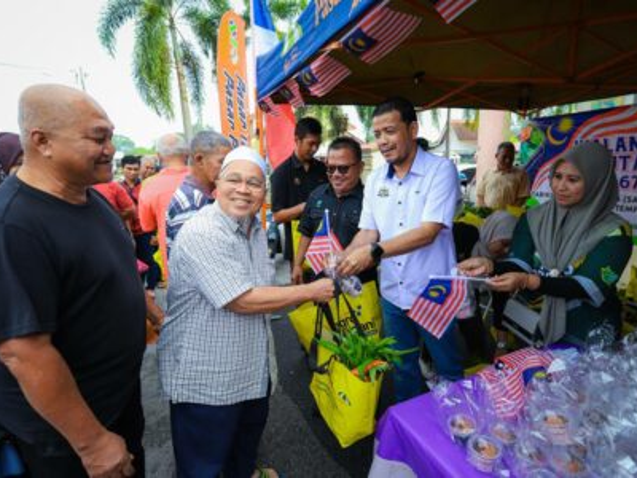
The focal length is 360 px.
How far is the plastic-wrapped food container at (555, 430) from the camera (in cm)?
120.0
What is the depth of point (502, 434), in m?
1.261
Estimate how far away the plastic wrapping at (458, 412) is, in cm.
138.4
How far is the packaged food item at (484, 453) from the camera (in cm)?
118.1
